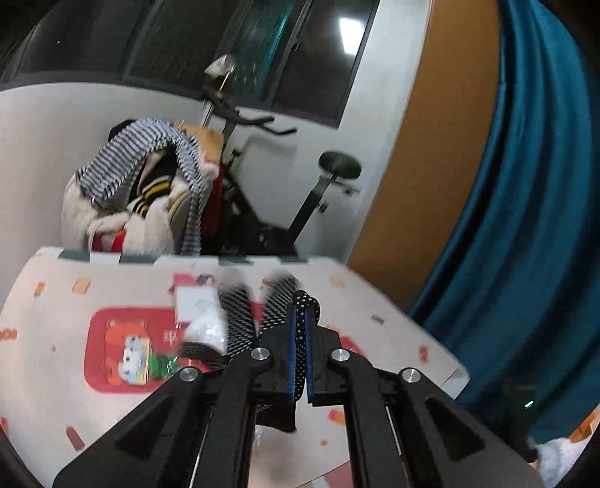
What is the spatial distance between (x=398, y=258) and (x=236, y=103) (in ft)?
4.99

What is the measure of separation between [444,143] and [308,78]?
3.452 feet

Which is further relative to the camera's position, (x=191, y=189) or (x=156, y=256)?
(x=191, y=189)

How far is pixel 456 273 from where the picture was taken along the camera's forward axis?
63.6 cm

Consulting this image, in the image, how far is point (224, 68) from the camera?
1167 mm

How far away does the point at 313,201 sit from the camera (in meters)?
1.07

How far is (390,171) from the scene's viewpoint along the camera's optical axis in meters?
0.66

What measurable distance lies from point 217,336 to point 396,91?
141.0cm

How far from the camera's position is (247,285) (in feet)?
1.73

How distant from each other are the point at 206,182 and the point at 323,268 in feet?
1.76

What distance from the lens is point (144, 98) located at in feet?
2.55

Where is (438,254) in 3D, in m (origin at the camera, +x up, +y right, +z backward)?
(-0.017, 0.488, -0.697)

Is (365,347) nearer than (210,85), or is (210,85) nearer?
(365,347)

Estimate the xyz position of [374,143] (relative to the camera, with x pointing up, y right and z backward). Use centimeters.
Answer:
(58.6, 42.1, -114.1)

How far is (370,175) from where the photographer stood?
1204mm

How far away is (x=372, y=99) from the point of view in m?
1.06

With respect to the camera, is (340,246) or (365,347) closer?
(365,347)
